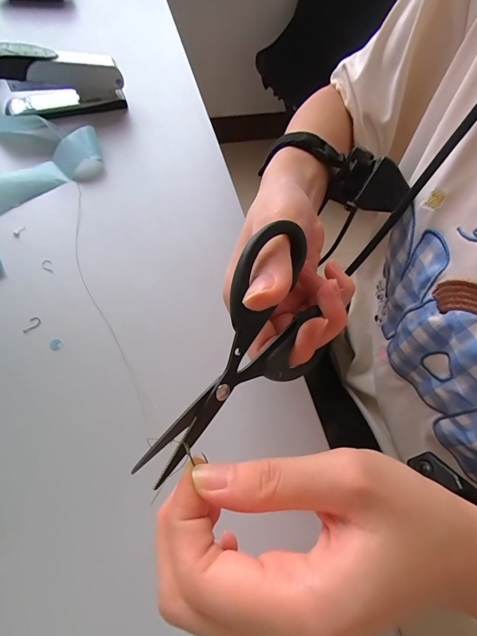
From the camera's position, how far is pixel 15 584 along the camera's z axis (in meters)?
0.359

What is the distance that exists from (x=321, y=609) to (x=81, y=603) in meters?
0.433

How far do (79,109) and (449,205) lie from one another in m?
0.367

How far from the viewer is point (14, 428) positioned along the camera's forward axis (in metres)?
0.391

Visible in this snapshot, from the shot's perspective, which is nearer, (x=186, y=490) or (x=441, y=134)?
(x=186, y=490)

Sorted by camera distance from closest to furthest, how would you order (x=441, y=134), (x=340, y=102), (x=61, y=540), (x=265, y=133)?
(x=441, y=134), (x=340, y=102), (x=61, y=540), (x=265, y=133)

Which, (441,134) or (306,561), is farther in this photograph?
(441,134)

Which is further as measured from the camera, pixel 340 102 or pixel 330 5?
pixel 330 5

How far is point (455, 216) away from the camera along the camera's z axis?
0.626 feet

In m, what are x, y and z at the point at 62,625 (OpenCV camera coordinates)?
(-0.197, 0.345, 0.354)

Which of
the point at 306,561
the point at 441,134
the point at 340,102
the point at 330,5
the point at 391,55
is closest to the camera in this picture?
the point at 306,561

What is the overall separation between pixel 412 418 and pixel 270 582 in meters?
0.217

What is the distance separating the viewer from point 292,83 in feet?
4.246

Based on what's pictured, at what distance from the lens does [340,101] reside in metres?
0.298

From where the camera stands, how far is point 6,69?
309 mm

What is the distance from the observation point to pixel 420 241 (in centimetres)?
21.7

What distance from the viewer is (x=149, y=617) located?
15.39 inches

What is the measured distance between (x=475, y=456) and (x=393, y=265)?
0.141 metres

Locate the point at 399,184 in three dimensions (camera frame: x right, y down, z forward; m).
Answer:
(0.107, -0.088, 0.220)

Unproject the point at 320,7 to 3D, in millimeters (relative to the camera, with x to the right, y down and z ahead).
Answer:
(291, -1099, 1186)

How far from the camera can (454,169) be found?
188mm

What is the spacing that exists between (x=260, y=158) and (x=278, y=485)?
1.652 meters

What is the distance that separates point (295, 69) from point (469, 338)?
144.4 cm
